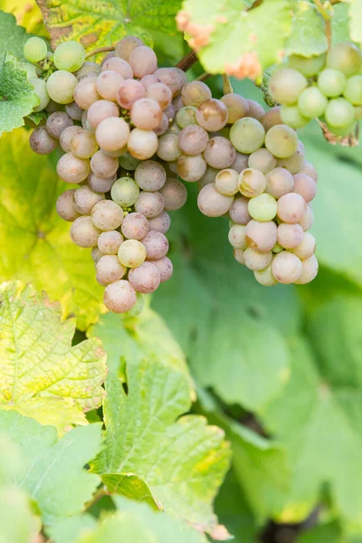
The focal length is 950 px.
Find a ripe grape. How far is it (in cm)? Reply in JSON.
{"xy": [213, 202], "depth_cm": 37.3}
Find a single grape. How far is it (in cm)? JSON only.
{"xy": [247, 135], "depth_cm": 36.5}
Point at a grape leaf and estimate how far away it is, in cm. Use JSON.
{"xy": [164, 441], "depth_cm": 45.5}
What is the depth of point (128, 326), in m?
0.518
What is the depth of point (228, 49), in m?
0.331
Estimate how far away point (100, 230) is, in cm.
37.6
